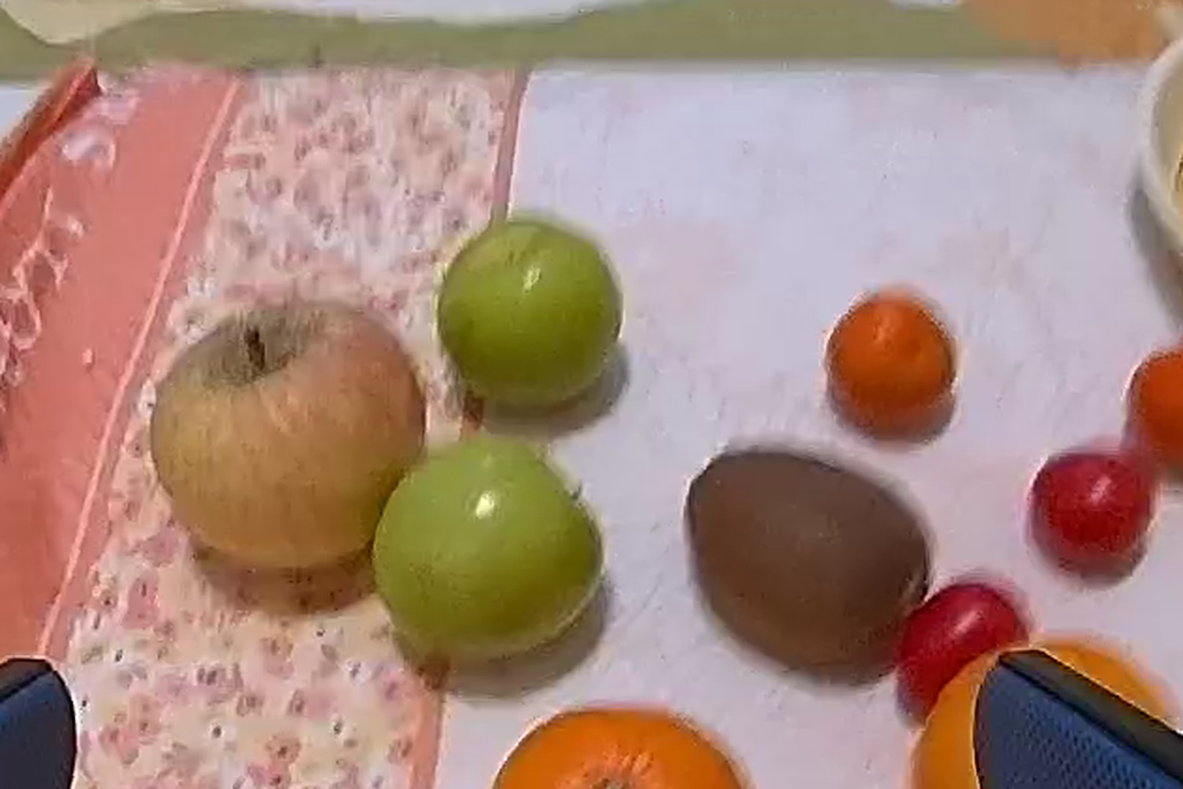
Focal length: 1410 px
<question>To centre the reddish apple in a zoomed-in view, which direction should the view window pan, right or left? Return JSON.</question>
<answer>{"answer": "left"}</answer>
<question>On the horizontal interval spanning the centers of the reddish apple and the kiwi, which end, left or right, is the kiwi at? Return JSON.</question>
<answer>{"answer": "right"}</answer>
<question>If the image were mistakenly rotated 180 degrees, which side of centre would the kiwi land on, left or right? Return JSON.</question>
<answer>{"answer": "left"}</answer>
